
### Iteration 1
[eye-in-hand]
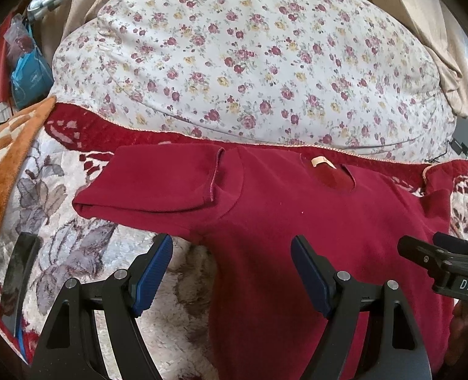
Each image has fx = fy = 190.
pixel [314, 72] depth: 34.4 cm.
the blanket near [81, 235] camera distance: 16.0 cm.

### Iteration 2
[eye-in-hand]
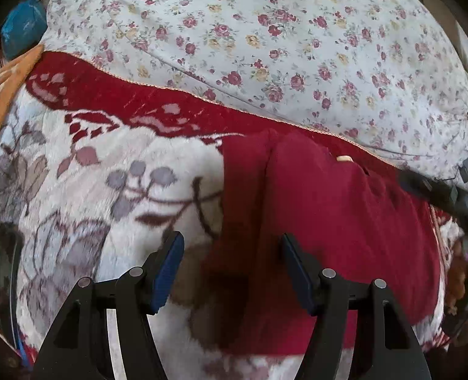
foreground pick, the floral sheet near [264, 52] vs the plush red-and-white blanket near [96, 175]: The plush red-and-white blanket.
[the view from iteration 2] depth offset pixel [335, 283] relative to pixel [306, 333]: -2.1 cm.

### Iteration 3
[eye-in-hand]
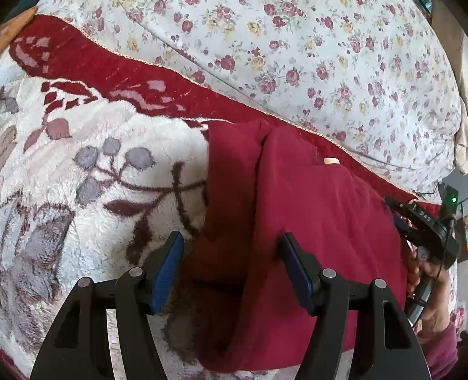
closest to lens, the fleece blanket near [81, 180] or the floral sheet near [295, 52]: The fleece blanket.
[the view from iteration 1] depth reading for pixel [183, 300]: 12.9 cm.
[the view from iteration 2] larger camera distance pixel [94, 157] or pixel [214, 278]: Pixel [94, 157].
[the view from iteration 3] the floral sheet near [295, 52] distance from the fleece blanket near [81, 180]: 33.7 cm.
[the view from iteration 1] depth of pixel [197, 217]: 16.3 cm.
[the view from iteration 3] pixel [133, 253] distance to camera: 10.8 cm.
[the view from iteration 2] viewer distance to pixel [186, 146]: 21.2 cm.
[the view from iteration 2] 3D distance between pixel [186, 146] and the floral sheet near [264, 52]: 21.4 cm.
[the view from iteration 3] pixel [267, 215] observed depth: 12.0 cm.
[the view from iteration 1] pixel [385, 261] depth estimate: 15.2 cm.
